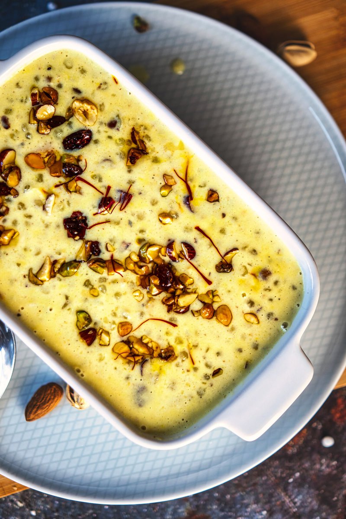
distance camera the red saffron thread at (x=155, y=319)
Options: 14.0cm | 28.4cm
28.4cm
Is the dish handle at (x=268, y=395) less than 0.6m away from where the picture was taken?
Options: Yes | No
Yes
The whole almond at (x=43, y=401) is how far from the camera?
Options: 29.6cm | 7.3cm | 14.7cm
29.6cm
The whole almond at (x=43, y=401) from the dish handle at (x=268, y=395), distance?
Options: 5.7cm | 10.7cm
10.7cm
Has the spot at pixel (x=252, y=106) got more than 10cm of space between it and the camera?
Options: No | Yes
Yes
